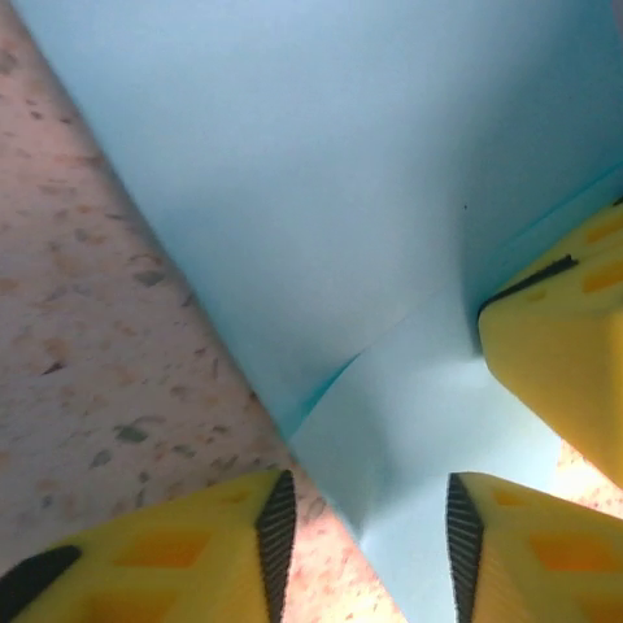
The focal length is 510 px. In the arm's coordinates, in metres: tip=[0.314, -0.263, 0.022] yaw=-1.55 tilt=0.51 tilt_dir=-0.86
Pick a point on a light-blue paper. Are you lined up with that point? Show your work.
Light-blue paper: at (344, 165)
Spot straight below the gripper: (352, 475)
Gap right in the image ≈ -0.001 m
Gap up in the image ≈ 0.059 m
Image right, in the arm's axes = (cos(yaw), sin(yaw)) = (cos(-1.55), sin(-1.55)) = (0.021, -1.000)
Image up, in the arm's axes = (-sin(yaw), cos(yaw)) = (1.000, 0.021)
Move = gap right * image right + gap up * image up = -0.001 * (0.021, -1.000) + 0.059 * (1.000, 0.021) = (0.059, 0.002) m
Target = tip + move = (0.314, -0.263) + (0.059, 0.002) = (0.373, -0.261) m
Distance to move = sqrt(0.059^2 + 0.002^2) = 0.059 m
Lined up (within 0.02 m)? 0.059 >= 0.02, so no
